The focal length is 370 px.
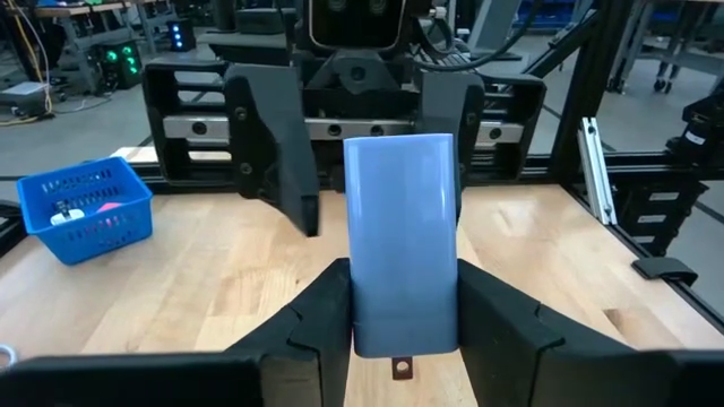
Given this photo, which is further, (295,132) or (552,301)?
(552,301)

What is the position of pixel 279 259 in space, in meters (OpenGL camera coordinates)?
(-0.093, -0.057, -0.404)

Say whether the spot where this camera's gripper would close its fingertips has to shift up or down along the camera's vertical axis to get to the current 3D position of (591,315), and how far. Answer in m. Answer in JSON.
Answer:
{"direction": "down", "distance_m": 0.081}

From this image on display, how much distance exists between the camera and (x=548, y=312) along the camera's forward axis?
70 mm

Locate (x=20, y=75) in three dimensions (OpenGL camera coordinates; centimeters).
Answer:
(-339.2, 130.8, -358.8)

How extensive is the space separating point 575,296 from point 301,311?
1.201 feet

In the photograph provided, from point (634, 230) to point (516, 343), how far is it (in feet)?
2.20

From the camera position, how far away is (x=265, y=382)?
39mm

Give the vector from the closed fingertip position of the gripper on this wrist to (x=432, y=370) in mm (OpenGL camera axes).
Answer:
(44, -110, -181)

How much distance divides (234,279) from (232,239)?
0.07m

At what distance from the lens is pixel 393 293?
8.8 centimetres

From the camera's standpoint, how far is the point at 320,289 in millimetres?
83

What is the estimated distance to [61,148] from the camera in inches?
109.32

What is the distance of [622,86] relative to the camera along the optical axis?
374.4 centimetres

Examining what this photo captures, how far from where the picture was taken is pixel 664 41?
138.87 inches

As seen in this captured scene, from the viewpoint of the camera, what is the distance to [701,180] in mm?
558

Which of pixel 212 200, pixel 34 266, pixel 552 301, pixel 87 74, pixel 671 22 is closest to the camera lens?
pixel 552 301

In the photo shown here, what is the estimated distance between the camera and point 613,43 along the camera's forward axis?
0.45 meters

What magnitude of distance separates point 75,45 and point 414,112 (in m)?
4.88

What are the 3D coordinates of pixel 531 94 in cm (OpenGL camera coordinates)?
(8.5, 5.8, -18.6)

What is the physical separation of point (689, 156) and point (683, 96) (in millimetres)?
3991

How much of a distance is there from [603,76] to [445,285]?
0.51 m

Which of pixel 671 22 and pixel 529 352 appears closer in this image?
pixel 529 352

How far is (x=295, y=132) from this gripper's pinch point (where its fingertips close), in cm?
5.8

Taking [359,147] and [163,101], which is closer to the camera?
[359,147]

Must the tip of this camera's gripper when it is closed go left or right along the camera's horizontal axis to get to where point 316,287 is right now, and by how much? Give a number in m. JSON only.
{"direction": "left", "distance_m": 0.021}

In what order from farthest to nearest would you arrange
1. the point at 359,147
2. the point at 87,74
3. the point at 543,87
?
the point at 87,74
the point at 543,87
the point at 359,147
